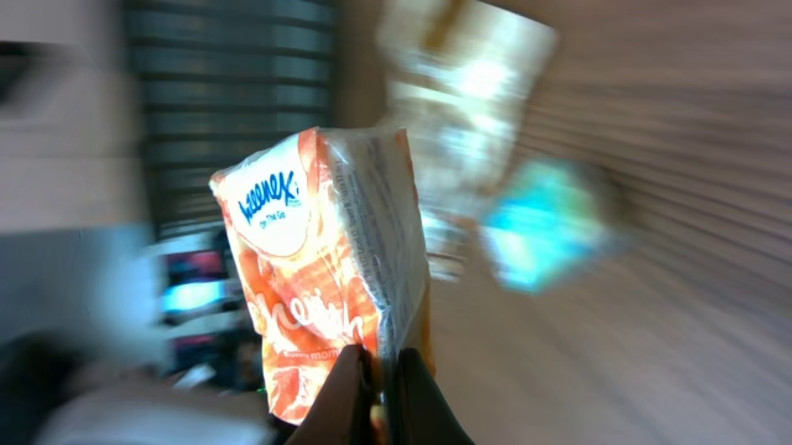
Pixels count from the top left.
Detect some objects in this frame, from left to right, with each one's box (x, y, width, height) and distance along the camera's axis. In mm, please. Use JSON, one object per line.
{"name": "beige plastic package", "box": [210, 129, 223, 295], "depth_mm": 88}
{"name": "blue plastic packet", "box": [481, 159, 130, 134], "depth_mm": 204}

